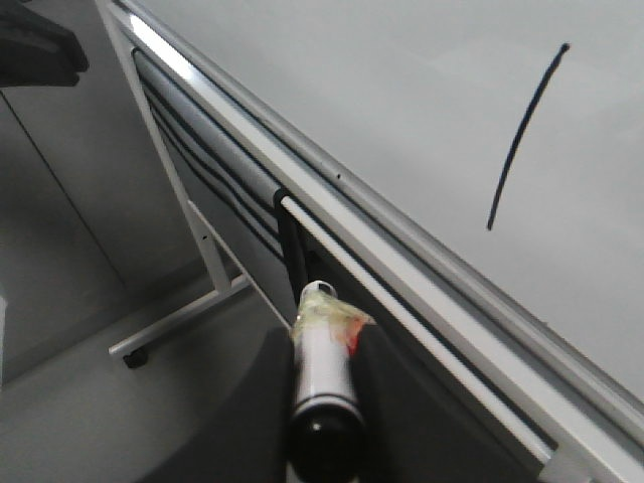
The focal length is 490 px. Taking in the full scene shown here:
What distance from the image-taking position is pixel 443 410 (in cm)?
7.8

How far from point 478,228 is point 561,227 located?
4.9cm

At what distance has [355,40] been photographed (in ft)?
0.87

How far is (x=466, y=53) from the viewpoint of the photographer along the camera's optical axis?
207 mm

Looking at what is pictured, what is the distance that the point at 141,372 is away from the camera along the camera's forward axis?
1194 mm

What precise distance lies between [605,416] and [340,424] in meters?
0.22

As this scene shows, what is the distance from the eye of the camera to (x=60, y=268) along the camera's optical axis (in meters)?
1.04

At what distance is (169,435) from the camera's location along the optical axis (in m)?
1.08

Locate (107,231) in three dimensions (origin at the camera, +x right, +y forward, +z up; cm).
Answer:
(-45.8, 103.7, -0.2)

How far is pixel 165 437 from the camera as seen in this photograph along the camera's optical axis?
1074mm

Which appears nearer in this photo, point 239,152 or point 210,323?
point 239,152

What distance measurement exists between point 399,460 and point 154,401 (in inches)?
47.32

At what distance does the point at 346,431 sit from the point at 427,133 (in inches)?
7.81

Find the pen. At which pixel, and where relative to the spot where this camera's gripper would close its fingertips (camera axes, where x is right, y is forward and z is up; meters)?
(324, 377), offset (-0.001, -0.028, 0.005)

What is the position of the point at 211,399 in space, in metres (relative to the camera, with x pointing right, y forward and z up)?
(-0.261, 1.129, -0.385)

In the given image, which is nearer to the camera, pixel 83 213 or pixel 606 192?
pixel 606 192

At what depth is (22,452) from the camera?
1082 millimetres

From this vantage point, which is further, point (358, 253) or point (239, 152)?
point (239, 152)
